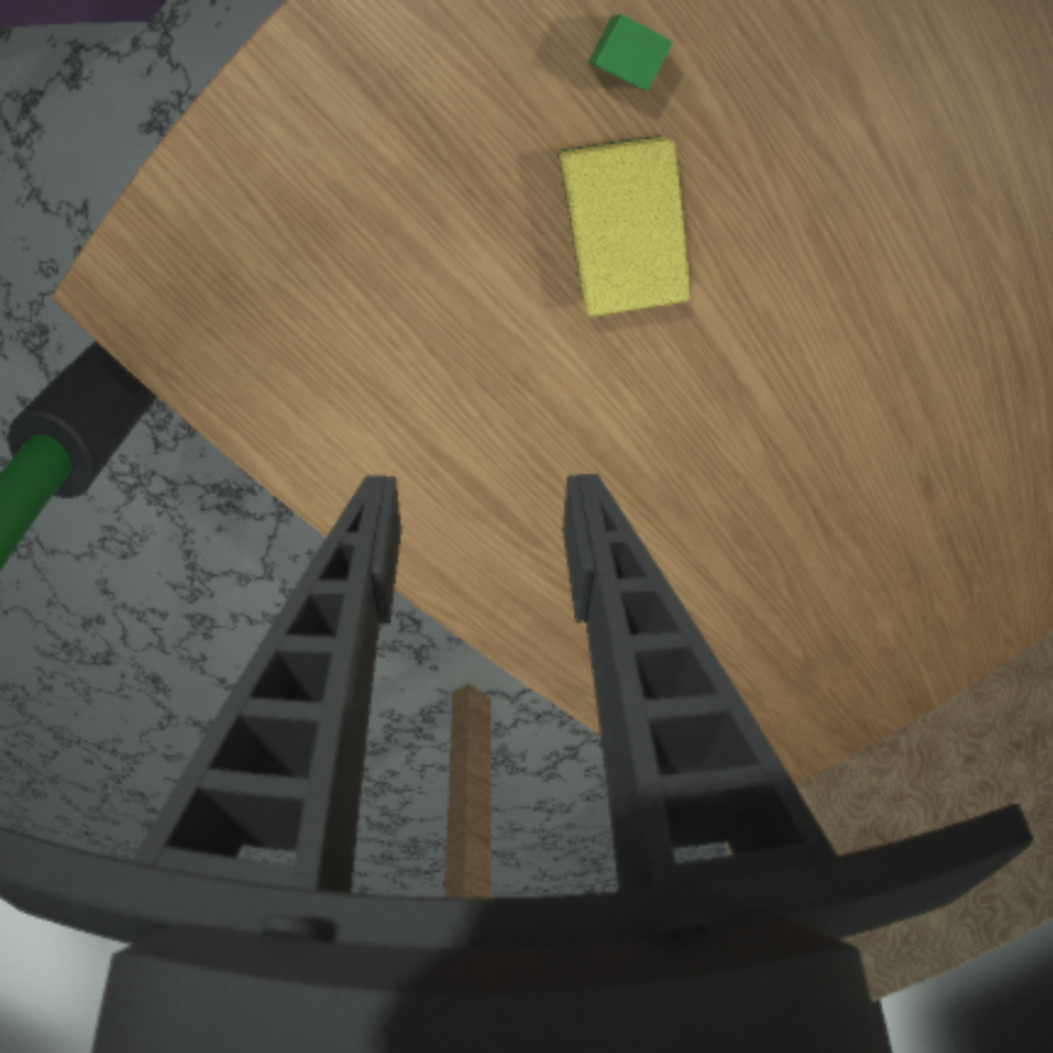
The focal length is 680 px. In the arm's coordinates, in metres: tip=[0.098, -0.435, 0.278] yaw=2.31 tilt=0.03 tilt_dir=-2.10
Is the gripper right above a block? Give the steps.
Block: at (631, 52)
Spot straight below the gripper: (485, 168)
Error right in the picture: about 0.081 m
Error up in the picture: about 0.075 m
Picture right, in the arm's axes = (cos(yaw), sin(yaw)) = (cos(2.31), sin(2.31)) = (-0.674, 0.739)
Picture up, in the arm's axes = (-sin(yaw), cos(yaw)) = (-0.739, -0.674)
Move = error right * picture right + error up * picture up = 0.081 * (-0.674, 0.739) + 0.075 * (-0.739, -0.674) = (-0.110, 0.009) m
Target = tip + move = (0.098, -0.435) + (-0.110, 0.009) = (-0.012, -0.426) m
Distance to move = sqrt((-0.110)^2 + 0.009^2) = 0.110 m
Lined up (within 0.02 m)? 0.110 >= 0.02, so no
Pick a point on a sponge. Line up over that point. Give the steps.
Sponge: at (626, 223)
Spot straight below the gripper: (485, 168)
Error right in the picture: about 0.085 m
Error up in the picture: about -0.029 m
Picture right, in the arm's axes = (cos(yaw), sin(yaw)) = (cos(2.31), sin(2.31)) = (-0.674, 0.739)
Picture up, in the arm's axes = (-sin(yaw), cos(yaw)) = (-0.739, -0.674)
Move = error right * picture right + error up * picture up = 0.085 * (-0.674, 0.739) + (-0.029) * (-0.739, -0.674) = (-0.036, 0.082) m
Target = tip + move = (0.098, -0.435) + (-0.036, 0.082) = (0.062, -0.353) m
Distance to move = sqrt((-0.036)^2 + 0.082^2) = 0.090 m
Lined up before the move (within 0.02 m)? 0.090 >= 0.02, so no
